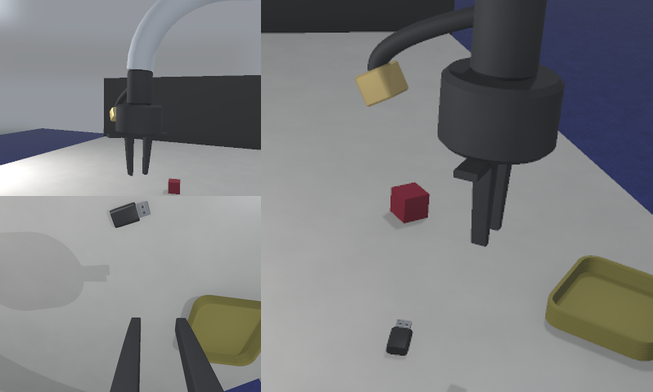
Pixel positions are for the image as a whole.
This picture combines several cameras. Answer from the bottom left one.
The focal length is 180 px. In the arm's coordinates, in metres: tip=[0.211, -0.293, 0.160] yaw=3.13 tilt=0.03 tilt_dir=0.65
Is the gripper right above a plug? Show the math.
Plug: at (129, 213)
Going straight down, the gripper lands at: (154, 263)
Error right in the image ≈ -0.027 m
Error up in the image ≈ 0.055 m
Image right, in the arm's axes = (cos(yaw), sin(yaw)) = (cos(3.13), sin(3.13)) = (-1.000, 0.012)
Image up, in the arm's axes = (-sin(yaw), cos(yaw)) = (-0.012, -1.000)
Move = error right × image right + error up × image up = -0.027 × (-1.000, 0.012) + 0.055 × (-0.012, -1.000) = (0.026, -0.055) m
Target = tip + move = (0.211, -0.293) + (0.026, -0.055) = (0.237, -0.348) m
Distance to move = √(0.026² + (-0.055)²) = 0.061 m
Lined up (within 0.02 m)? 0.061 ≥ 0.02, so no
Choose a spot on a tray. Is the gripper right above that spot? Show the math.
Tray: at (232, 328)
Going straight down, the gripper lands at: (154, 263)
Error right in the image ≈ 0.110 m
Error up in the image ≈ -0.093 m
Image right, in the arm's axes = (cos(yaw), sin(yaw)) = (cos(3.13), sin(3.13)) = (-1.000, 0.012)
Image up, in the arm's axes = (-sin(yaw), cos(yaw)) = (-0.012, -1.000)
Move = error right × image right + error up × image up = 0.110 × (-1.000, 0.012) + (-0.093) × (-0.012, -1.000) = (-0.109, 0.094) m
Target = tip + move = (0.211, -0.293) + (-0.109, 0.094) = (0.102, -0.199) m
Distance to move = √((-0.109)² + 0.094²) = 0.144 m
Lined up (within 0.02 m)? 0.144 ≥ 0.02, so no
